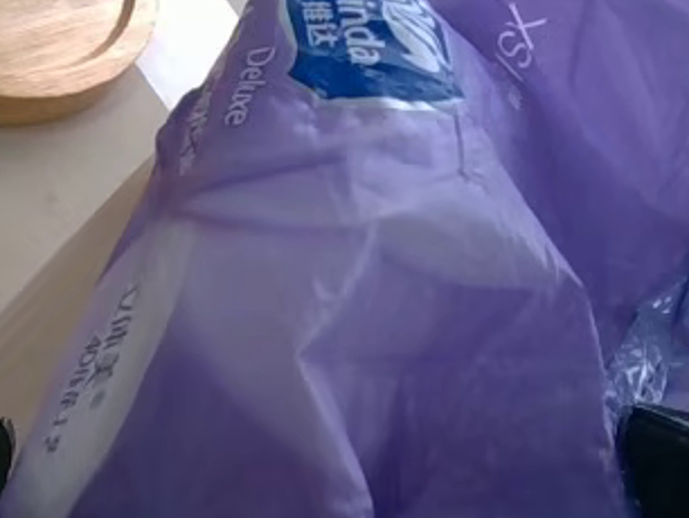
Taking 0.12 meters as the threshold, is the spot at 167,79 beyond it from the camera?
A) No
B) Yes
B
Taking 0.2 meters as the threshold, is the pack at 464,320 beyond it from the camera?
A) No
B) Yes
A
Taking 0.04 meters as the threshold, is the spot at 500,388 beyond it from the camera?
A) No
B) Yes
B
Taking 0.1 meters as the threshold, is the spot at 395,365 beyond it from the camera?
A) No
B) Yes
A
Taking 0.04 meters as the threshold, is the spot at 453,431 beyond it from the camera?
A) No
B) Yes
B
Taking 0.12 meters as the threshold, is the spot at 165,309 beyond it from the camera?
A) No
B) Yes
A
